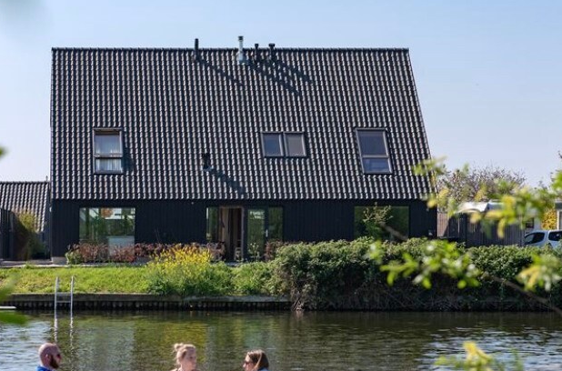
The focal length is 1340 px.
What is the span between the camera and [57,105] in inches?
1653

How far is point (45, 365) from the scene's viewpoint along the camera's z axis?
1513cm

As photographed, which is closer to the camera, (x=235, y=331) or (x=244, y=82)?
(x=235, y=331)

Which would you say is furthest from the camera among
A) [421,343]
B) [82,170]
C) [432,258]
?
[82,170]

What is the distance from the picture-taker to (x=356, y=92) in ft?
143

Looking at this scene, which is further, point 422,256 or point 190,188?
point 190,188

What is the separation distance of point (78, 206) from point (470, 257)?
35262 mm

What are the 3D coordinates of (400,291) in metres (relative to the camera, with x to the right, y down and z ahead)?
(3.14, 2.79, 35.40)

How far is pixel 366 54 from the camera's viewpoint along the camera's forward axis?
1779 inches

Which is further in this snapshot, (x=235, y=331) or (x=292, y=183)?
(x=292, y=183)

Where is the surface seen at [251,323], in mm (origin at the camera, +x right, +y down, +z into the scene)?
(-686, 3197, 31121)

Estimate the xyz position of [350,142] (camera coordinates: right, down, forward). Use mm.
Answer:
(2179, -1354, 42191)

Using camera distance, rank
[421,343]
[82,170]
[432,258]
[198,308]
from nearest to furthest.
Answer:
1. [432,258]
2. [421,343]
3. [198,308]
4. [82,170]

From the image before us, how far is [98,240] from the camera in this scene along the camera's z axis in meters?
40.4

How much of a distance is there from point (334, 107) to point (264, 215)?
4.57 meters

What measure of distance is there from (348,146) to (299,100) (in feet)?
8.29

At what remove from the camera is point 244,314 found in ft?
110

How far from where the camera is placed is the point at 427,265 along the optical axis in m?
5.36

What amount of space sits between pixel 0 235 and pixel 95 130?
21.8 ft

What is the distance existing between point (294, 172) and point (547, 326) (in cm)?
1213

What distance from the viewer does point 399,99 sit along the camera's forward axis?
1710 inches

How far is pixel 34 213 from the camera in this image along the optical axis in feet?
177

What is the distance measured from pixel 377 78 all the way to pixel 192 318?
14.8 meters
